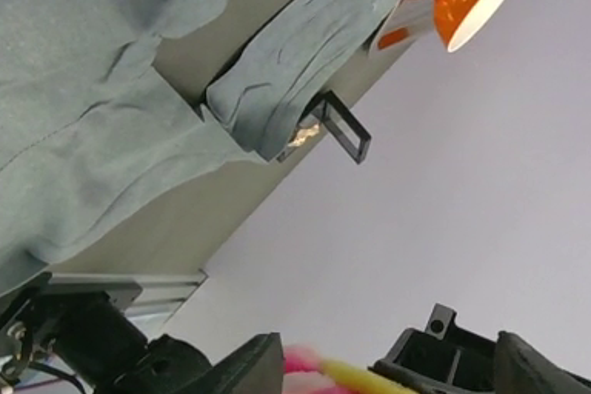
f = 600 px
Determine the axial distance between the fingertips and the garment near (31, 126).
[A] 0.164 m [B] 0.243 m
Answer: A
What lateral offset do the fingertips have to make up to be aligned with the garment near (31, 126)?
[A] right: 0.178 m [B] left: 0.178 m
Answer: B
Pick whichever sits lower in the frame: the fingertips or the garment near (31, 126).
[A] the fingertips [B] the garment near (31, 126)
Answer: A
